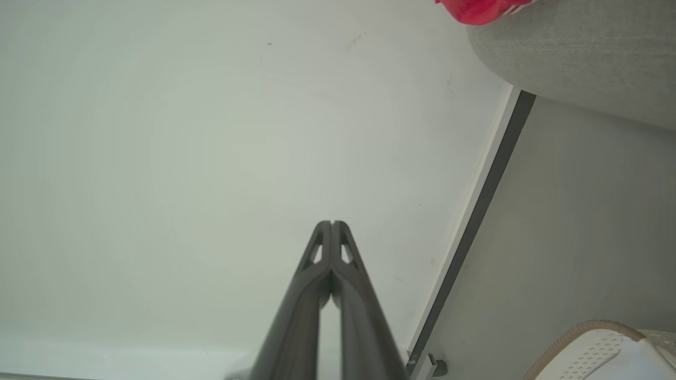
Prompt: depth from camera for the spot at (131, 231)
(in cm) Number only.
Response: 68.8

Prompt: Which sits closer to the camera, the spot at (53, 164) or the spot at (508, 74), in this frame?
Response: spot at (508, 74)

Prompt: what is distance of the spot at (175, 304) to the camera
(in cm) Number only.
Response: 81.7

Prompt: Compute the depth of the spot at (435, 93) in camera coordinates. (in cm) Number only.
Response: 59.9

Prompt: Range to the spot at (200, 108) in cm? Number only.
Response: 57.6

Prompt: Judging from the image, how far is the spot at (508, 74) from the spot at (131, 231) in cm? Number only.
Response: 87.4

